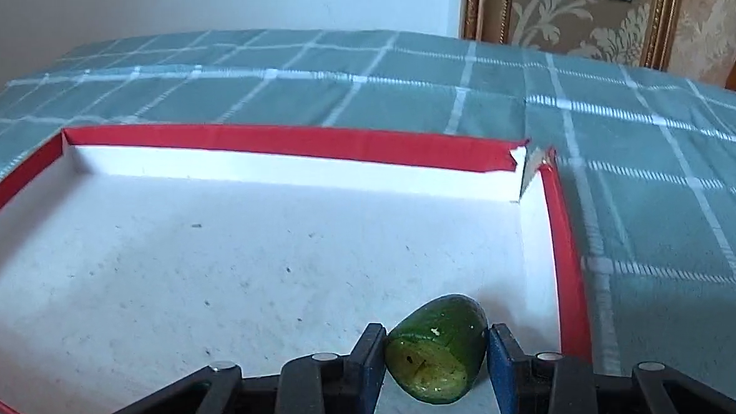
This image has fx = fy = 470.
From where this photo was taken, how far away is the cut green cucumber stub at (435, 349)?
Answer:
12.7 centimeters, roughly.
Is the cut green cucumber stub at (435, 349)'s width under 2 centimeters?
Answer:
Nope
